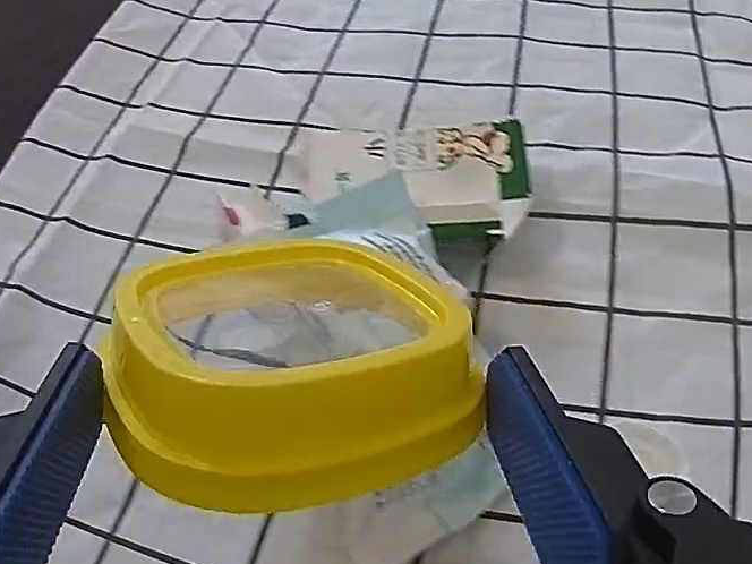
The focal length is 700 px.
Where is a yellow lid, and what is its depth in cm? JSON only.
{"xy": [222, 424], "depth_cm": 9.7}
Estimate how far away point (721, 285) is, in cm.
21.3
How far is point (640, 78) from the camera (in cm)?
29.5
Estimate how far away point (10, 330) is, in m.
0.258
